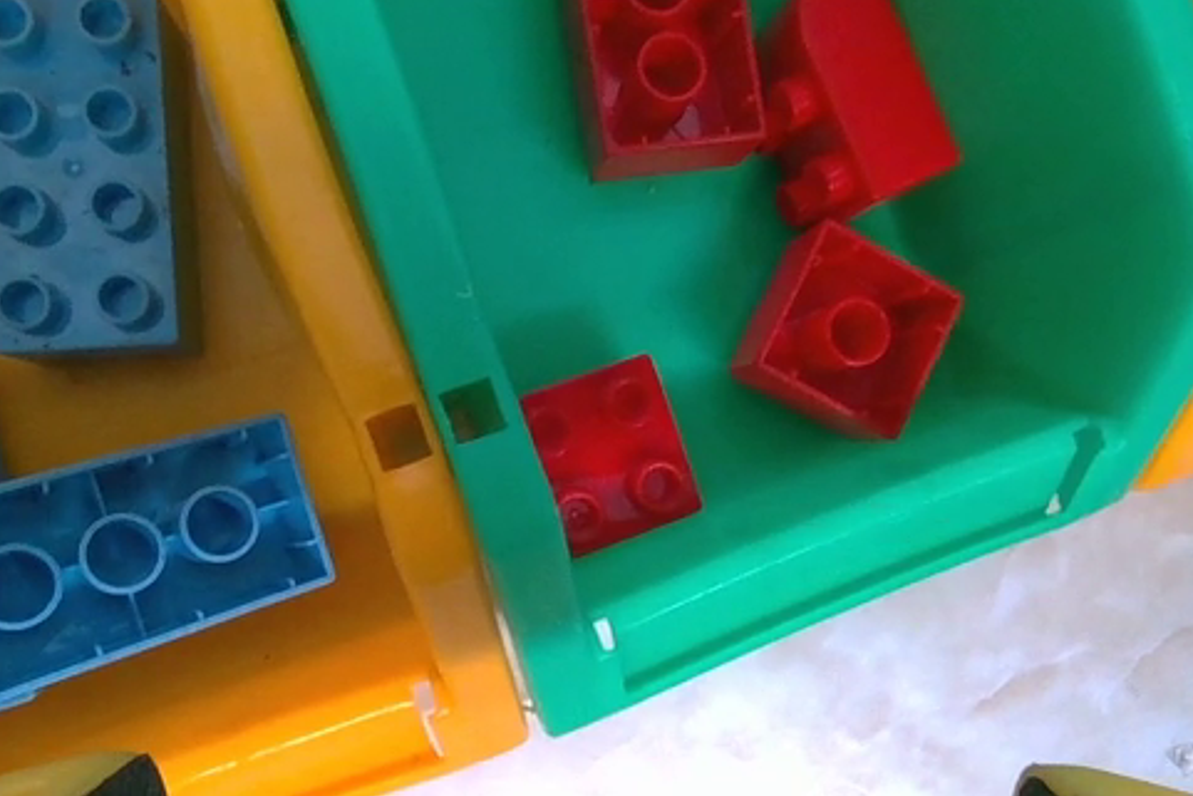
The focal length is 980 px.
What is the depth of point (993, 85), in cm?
16.7
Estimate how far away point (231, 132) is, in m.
0.121
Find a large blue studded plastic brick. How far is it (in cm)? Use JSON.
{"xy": [78, 102], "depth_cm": 16.9}
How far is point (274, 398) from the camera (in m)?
0.192
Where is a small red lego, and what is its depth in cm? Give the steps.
Position in the image: (859, 132)
Edge pixels: (792, 4), (879, 201)
Apparent span = sqrt((879 - 792)^2 + (201 - 4)^2) = 215 px
Physical span ≈ 3.9 cm
Distance = focal length * physical span / apparent span = 980 * 3.9 / 215 = 17.8 cm
